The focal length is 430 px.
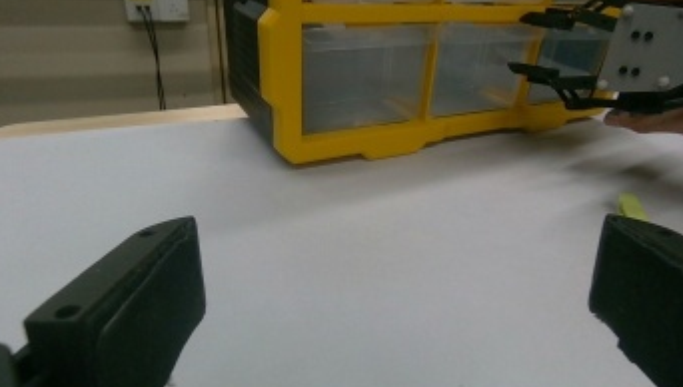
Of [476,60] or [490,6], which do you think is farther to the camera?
[476,60]

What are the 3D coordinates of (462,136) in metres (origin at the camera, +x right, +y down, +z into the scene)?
(0.118, -0.055, 0.421)

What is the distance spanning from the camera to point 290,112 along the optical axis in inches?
12.23

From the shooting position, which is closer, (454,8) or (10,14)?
(454,8)

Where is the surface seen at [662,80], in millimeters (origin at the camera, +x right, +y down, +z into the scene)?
(210, -74, 278)

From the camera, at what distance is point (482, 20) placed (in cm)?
35.4

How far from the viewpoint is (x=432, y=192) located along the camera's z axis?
12.70 inches

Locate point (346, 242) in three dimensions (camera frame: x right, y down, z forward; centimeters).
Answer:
(0.3, 3.0, 26.2)

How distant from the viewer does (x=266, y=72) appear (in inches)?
11.72

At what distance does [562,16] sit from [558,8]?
1.03 inches

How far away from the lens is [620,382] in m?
0.182

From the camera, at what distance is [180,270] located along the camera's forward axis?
8.6 centimetres

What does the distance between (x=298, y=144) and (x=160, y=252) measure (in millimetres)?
248

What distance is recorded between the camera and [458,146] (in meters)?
0.401

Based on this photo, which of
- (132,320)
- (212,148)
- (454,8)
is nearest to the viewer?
(132,320)

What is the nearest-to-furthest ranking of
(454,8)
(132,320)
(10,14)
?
(132,320) → (454,8) → (10,14)

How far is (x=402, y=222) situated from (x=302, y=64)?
0.127m

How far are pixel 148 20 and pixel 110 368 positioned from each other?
1.344 meters

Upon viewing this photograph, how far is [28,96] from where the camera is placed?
1183mm

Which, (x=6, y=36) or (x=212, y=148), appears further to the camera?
(x=6, y=36)

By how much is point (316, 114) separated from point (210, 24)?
109.8 centimetres

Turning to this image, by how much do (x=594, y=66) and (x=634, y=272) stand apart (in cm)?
45.2

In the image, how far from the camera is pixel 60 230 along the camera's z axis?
25.8cm
